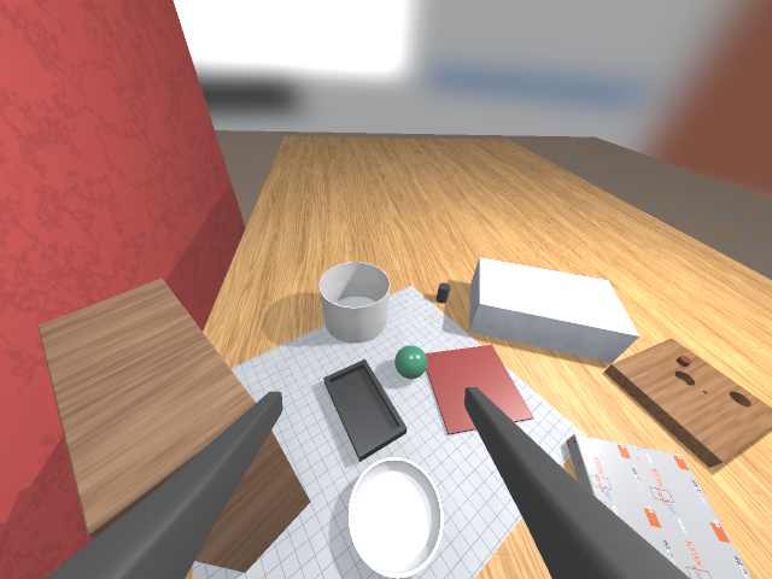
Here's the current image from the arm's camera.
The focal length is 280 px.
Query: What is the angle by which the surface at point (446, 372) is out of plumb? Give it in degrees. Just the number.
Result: 90
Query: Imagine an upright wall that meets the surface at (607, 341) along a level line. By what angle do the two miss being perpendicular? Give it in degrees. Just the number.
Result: 90
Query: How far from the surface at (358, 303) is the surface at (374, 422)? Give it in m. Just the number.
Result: 0.20
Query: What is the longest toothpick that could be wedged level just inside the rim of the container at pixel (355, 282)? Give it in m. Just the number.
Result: 0.10
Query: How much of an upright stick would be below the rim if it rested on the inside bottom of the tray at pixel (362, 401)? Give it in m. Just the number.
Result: 0.01
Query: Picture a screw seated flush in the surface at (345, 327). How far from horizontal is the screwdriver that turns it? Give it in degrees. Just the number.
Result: 1
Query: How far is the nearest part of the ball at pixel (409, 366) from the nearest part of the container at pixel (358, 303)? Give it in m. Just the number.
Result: 0.05
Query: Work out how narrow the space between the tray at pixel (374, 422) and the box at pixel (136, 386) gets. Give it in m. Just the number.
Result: 0.06
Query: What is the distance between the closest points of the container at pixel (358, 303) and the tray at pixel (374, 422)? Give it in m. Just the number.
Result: 0.04
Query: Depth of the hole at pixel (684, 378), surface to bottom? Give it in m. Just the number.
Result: 0.01
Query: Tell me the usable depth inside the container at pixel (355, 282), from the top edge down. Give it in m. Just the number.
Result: 0.07
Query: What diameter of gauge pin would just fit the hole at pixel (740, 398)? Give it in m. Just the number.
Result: 0.02
